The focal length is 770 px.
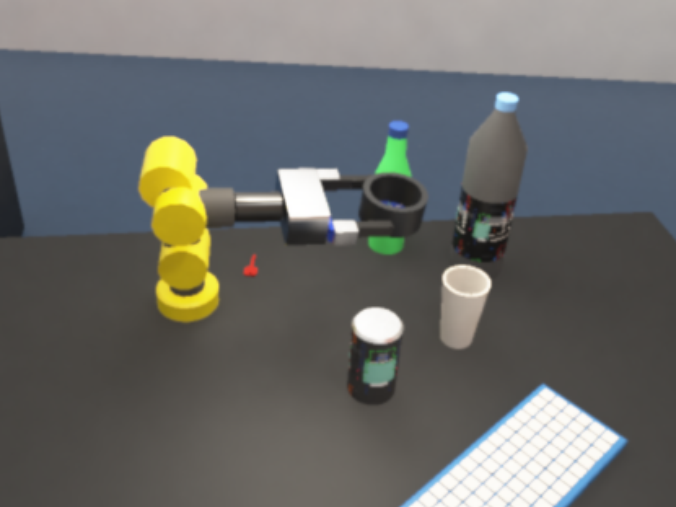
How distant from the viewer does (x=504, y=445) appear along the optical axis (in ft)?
3.240

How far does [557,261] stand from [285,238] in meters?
0.527

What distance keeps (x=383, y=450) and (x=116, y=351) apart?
0.405 m

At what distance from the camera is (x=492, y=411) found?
1.054m

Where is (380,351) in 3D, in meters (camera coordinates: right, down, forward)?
(0.054, 0.123, 0.985)

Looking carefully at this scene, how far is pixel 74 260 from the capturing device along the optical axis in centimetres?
126.3

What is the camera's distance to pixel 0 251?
126.9 cm

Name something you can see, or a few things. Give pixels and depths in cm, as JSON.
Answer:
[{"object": "bottle", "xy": [489, 189], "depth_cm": 116.7}, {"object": "cup", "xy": [461, 305], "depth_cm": 108.6}]

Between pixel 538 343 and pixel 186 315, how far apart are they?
0.526m

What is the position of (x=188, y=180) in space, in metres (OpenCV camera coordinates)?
(-0.198, -0.097, 1.016)

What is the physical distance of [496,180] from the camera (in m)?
1.155

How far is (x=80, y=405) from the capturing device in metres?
1.024

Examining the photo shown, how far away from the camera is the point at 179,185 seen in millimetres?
1019

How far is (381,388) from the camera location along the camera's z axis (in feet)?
3.376
